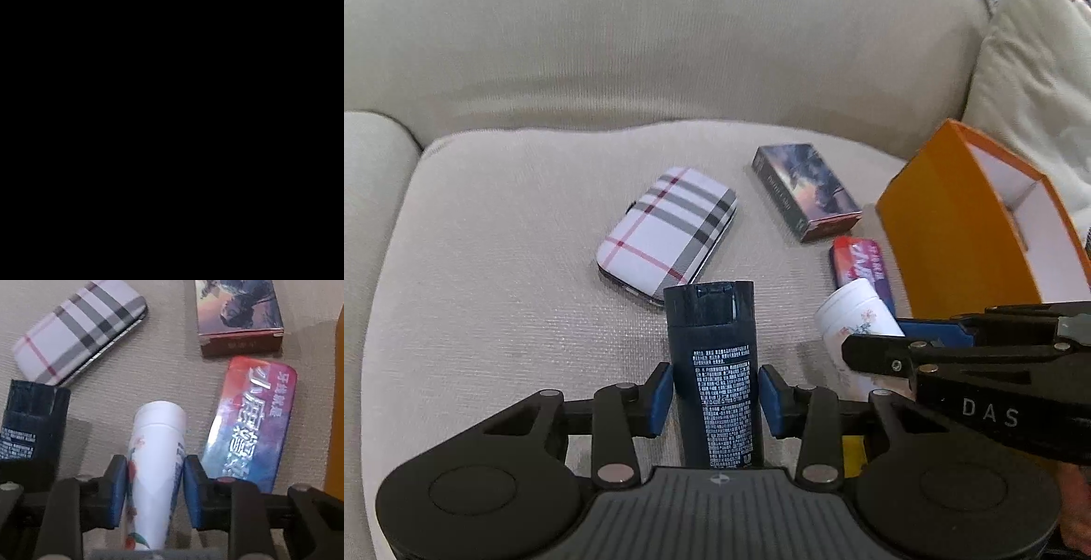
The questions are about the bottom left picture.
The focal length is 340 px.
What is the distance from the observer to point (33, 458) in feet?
0.555

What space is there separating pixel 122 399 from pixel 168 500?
0.115m

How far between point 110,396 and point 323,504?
0.175 metres

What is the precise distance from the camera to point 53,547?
2.46 inches

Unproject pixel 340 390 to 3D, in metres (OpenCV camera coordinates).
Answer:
(0.108, -0.016, 0.198)

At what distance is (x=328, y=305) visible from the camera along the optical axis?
0.224 m

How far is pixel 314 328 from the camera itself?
0.220 meters

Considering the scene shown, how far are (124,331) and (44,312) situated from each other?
8.7 cm

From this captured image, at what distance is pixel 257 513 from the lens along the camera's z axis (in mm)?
79

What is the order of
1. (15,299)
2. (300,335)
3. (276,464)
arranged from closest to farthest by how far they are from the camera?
1. (276,464)
2. (300,335)
3. (15,299)

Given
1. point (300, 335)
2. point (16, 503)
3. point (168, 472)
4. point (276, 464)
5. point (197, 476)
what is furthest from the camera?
point (300, 335)

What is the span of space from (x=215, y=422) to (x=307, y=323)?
10.2 cm

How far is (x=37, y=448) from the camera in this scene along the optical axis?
17.3 cm

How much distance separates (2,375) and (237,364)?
185 mm

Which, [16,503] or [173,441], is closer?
[16,503]

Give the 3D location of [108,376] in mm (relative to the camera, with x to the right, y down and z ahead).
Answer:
(-45, -31, 237)

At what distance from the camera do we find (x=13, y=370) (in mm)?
252

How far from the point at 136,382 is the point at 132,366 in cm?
1.3

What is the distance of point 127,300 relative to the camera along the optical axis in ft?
0.762

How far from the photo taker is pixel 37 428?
0.175 m

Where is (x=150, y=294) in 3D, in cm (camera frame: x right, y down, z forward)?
(-1.7, -9.9, 25.4)

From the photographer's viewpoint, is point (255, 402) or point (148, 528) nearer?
point (148, 528)

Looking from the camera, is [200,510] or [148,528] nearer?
[200,510]
